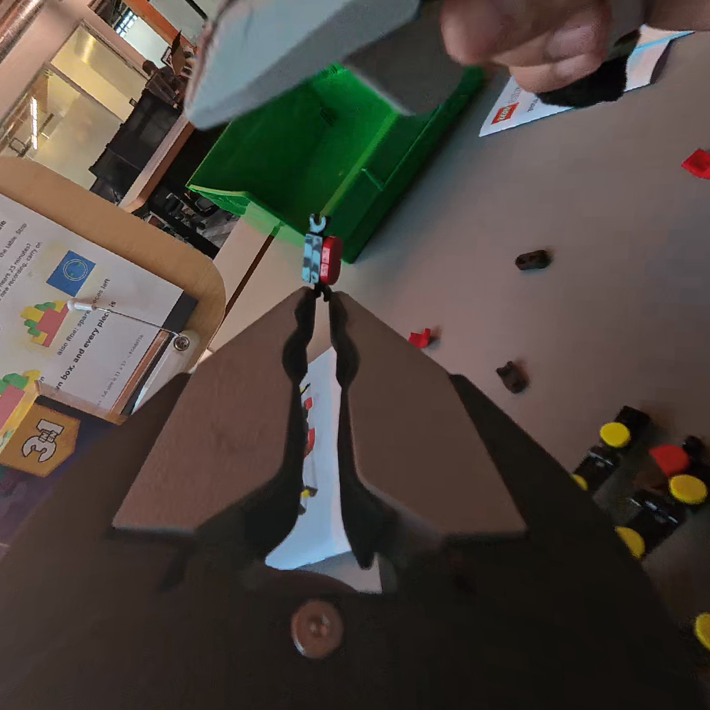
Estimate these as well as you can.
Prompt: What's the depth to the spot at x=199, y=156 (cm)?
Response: 172.6 centimeters

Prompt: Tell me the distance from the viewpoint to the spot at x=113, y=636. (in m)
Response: 0.049 meters

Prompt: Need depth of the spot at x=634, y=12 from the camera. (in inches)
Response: 5.2 inches

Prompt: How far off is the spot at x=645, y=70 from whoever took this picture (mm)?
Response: 227 millimeters

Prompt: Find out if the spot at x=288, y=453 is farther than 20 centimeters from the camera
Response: no

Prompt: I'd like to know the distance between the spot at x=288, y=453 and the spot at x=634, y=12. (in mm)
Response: 167 millimeters

